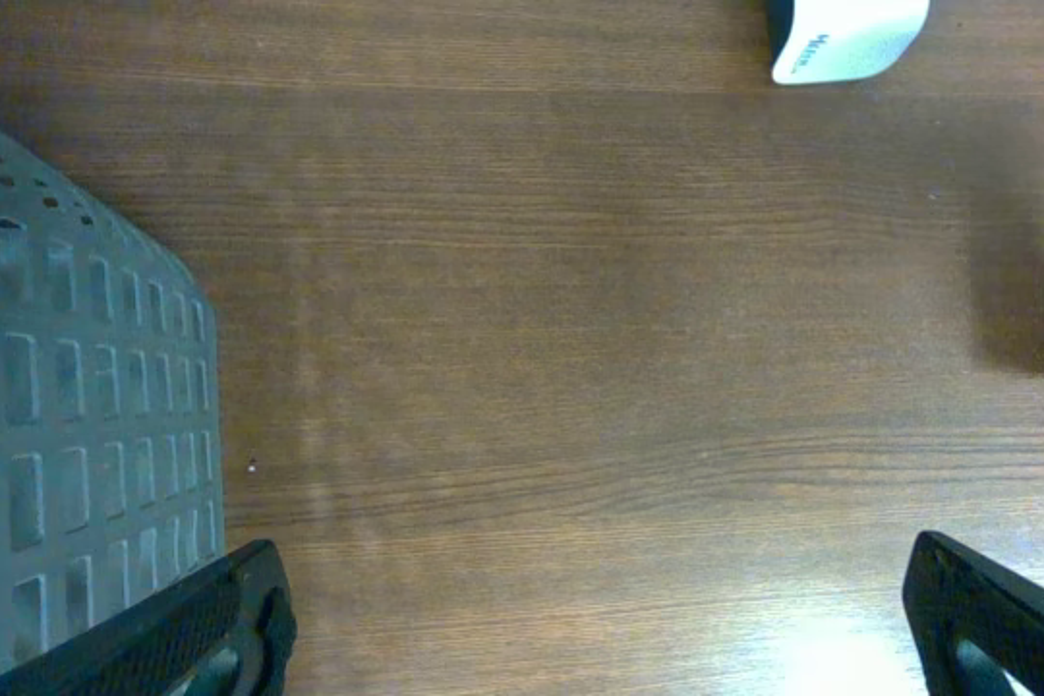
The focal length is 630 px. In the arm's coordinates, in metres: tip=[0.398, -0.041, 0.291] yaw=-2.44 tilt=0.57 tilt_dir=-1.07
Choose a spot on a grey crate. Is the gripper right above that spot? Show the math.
Grey crate: at (103, 524)
Spot straight below the gripper: (538, 453)
Gap right in the image: about -0.164 m
Gap up in the image: about -0.019 m
Image right, in the arm's axes = (cos(yaw), sin(yaw)) = (cos(-2.44), sin(-2.44)) = (-0.764, -0.645)
Image up, in the arm's axes = (-sin(yaw), cos(yaw)) = (0.645, -0.764)
Move = gap right * image right + gap up * image up = -0.164 * (-0.764, -0.645) + (-0.019) * (0.645, -0.764) = (0.113, 0.120) m
Goal = tip + move = (0.398, -0.041) + (0.113, 0.120) = (0.511, 0.079) m
Distance to move = sqrt(0.113^2 + 0.120^2) = 0.165 m
Lined up (within 0.02 m)? 0.165 >= 0.02, so no
